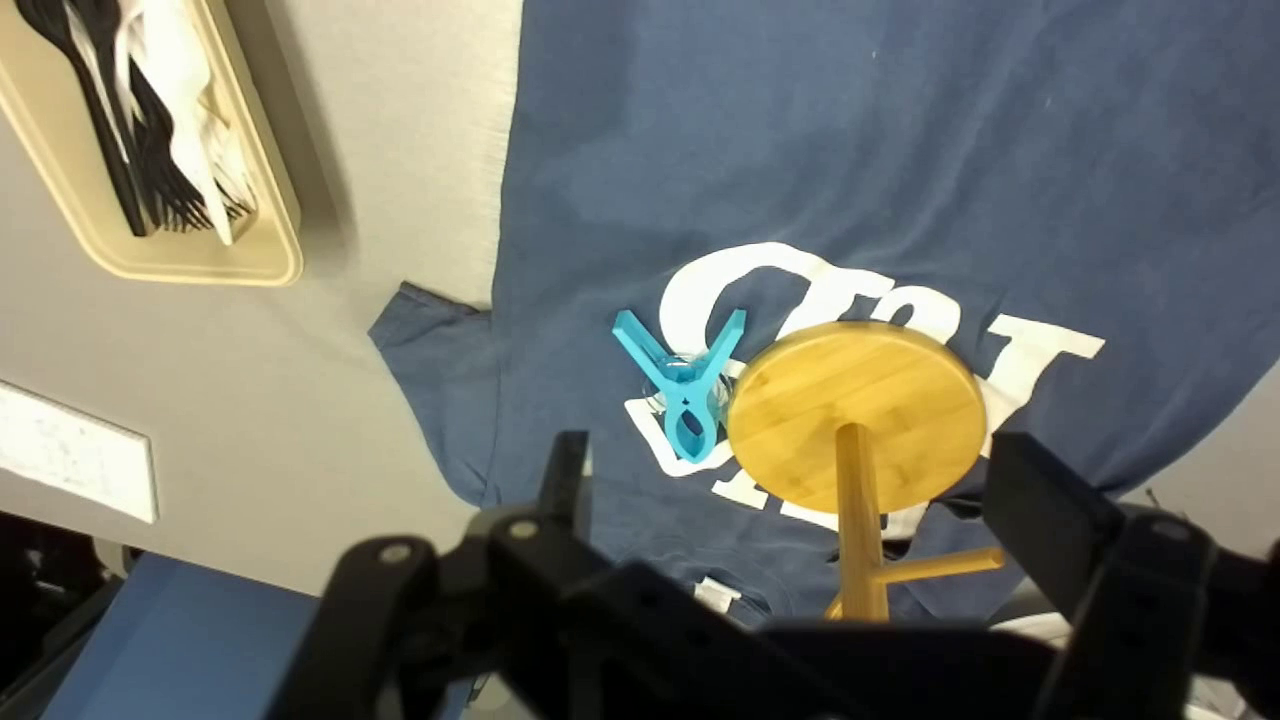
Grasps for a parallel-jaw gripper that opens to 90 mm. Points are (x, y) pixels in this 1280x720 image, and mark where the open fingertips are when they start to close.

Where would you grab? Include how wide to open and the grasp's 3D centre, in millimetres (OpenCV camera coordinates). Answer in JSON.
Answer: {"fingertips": [[647, 388], [729, 388]], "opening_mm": 55, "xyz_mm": [30, 18, 489]}

